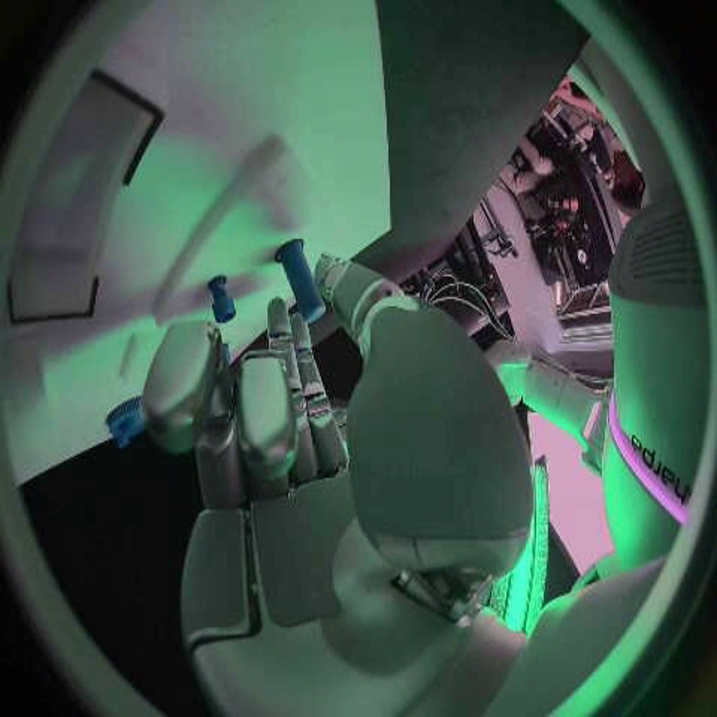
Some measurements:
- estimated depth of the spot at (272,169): 2.8 inches.
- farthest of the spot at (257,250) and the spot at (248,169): The spot at (257,250).
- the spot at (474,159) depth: 6.0 inches.
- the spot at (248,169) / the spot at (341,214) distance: 3.4 inches.
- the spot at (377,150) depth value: 3.9 inches.
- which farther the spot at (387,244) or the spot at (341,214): The spot at (387,244).
